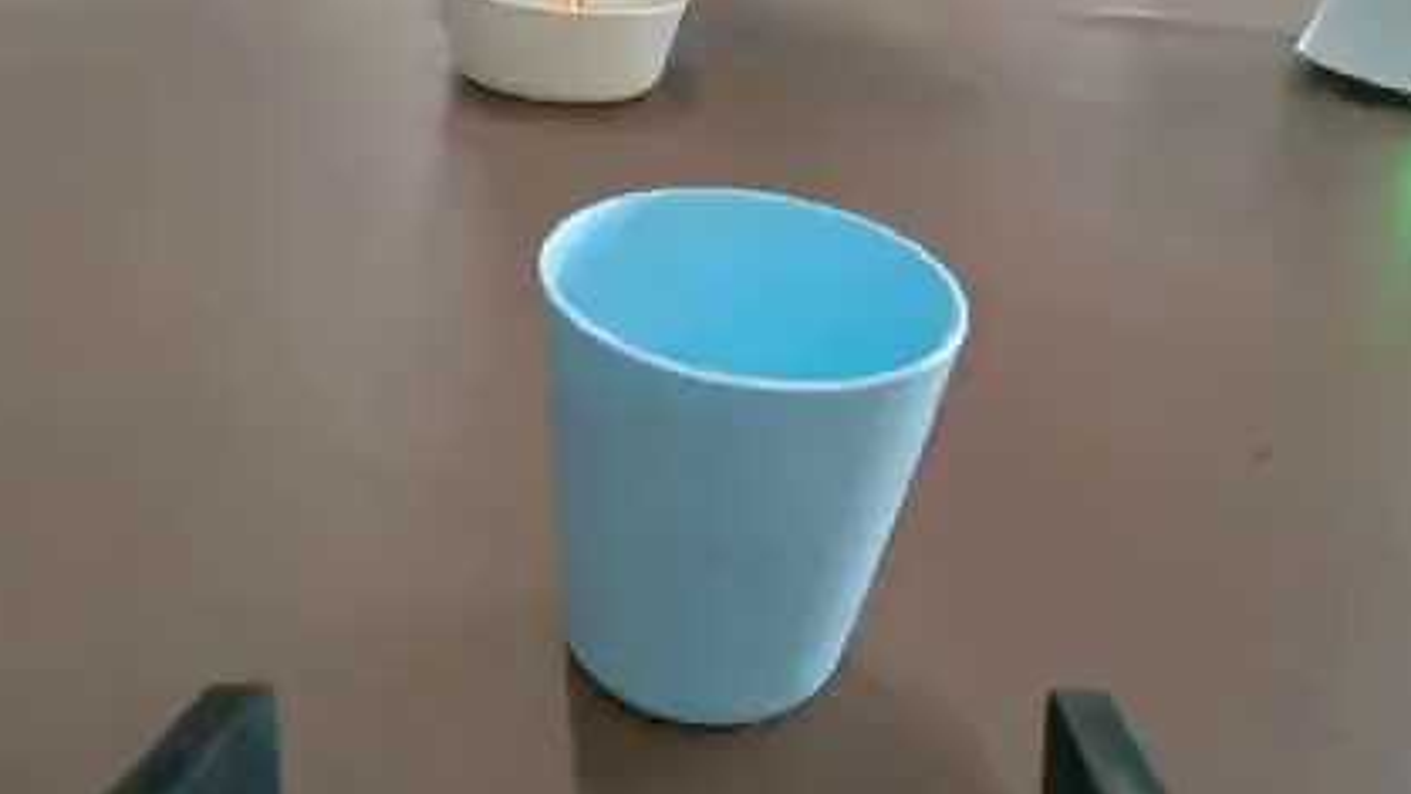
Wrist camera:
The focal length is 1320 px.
The estimated width of the cup is 6.5 centimeters.
The length of the cup is about 10.2 centimeters.
The camera's distance to the cup comes out to 20.7 centimeters.
